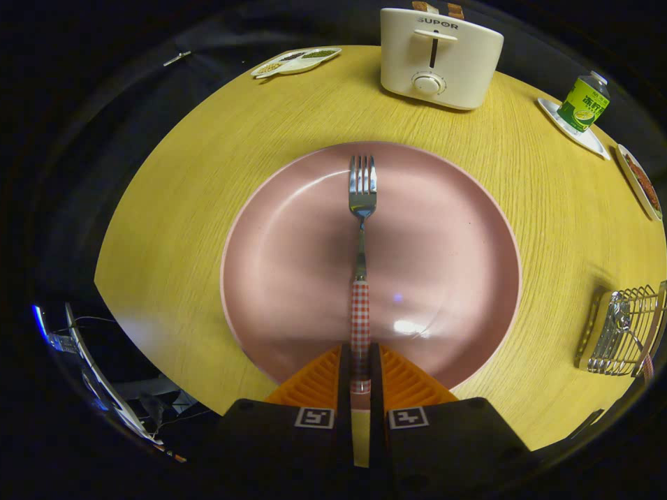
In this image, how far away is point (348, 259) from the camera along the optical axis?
0.534ft

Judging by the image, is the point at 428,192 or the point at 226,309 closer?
the point at 226,309

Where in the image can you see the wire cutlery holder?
[624,331]

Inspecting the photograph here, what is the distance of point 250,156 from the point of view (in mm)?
225

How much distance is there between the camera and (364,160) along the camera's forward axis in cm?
17.3

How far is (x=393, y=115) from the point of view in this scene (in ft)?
0.68

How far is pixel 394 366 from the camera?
10.7cm

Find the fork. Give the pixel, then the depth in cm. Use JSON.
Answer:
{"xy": [362, 230], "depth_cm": 16.5}

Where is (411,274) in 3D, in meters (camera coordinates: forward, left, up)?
(0.151, -0.053, -0.020)

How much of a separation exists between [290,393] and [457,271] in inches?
5.38

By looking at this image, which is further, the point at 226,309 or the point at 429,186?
the point at 429,186

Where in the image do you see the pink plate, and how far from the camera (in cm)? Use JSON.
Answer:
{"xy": [457, 278], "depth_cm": 14.2}

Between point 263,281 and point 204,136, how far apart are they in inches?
11.45

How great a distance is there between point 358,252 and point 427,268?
50 mm

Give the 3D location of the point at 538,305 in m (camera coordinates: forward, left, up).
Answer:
(0.126, -0.165, -0.051)

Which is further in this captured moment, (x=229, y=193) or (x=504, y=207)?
(x=229, y=193)

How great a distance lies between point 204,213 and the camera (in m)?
0.21

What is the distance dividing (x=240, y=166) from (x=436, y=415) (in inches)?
10.95

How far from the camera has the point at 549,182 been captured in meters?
0.15

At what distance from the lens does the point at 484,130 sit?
182 millimetres
